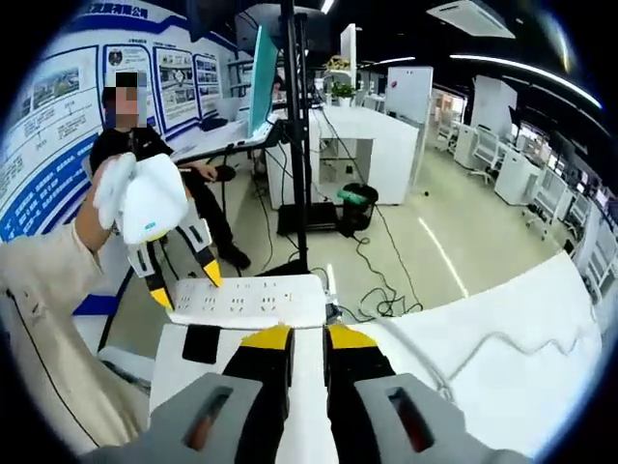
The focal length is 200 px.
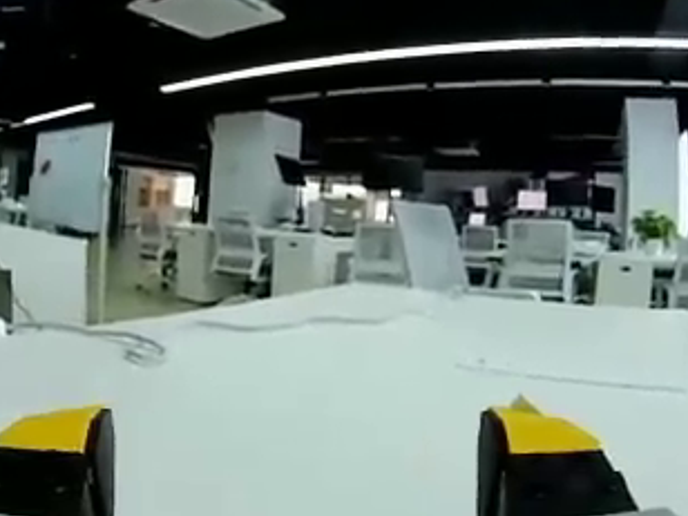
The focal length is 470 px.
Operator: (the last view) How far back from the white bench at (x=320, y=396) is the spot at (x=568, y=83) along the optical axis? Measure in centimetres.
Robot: 403.7
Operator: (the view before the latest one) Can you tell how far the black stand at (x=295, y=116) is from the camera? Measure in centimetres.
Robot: 50.1
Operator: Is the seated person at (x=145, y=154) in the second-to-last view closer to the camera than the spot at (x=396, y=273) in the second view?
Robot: yes
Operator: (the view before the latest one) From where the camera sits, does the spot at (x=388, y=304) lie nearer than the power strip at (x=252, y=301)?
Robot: no
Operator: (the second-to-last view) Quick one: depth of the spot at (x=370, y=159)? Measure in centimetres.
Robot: 150.5
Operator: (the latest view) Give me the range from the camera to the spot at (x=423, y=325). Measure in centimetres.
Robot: 82.5
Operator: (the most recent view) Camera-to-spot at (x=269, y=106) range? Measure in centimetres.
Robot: 485.8
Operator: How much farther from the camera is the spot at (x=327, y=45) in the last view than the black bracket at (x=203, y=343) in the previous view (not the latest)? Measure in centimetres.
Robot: 398.1
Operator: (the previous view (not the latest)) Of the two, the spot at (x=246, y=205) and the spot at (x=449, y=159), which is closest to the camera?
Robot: spot at (x=246, y=205)
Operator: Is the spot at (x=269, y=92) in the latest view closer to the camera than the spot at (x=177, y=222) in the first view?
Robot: no
